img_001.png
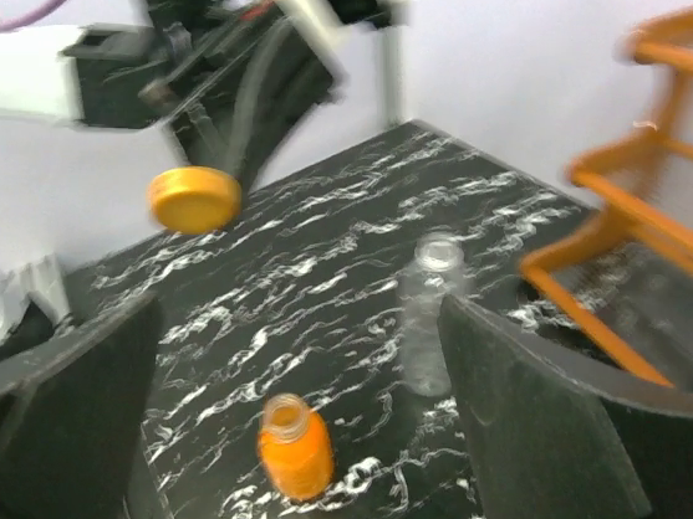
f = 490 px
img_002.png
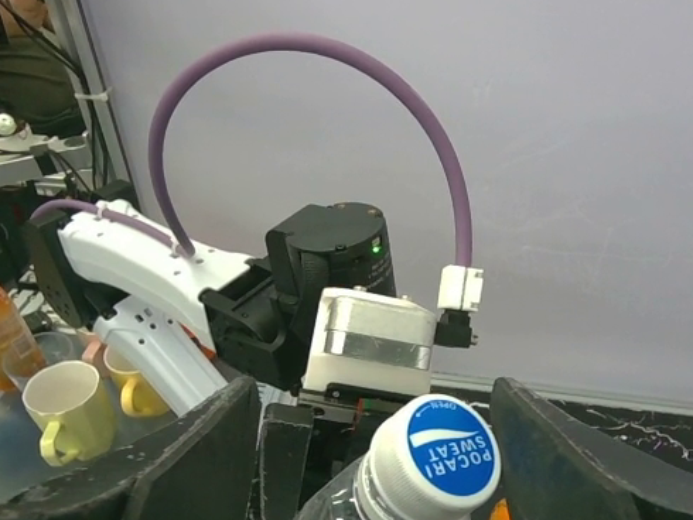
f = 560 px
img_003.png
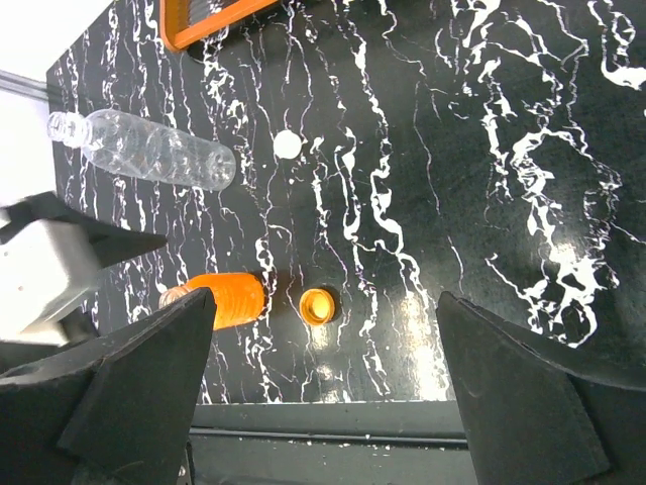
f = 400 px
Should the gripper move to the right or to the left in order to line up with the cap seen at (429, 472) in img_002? right
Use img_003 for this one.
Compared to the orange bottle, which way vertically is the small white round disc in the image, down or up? up
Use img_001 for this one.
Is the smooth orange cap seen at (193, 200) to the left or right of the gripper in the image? left
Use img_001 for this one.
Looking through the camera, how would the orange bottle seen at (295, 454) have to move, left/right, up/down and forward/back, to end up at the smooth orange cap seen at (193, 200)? 42 mm to the left / 205 mm up / 206 mm back
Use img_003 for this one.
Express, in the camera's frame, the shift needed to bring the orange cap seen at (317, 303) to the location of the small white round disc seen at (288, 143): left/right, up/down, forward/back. 35 mm to the left / 186 mm up / 22 mm forward
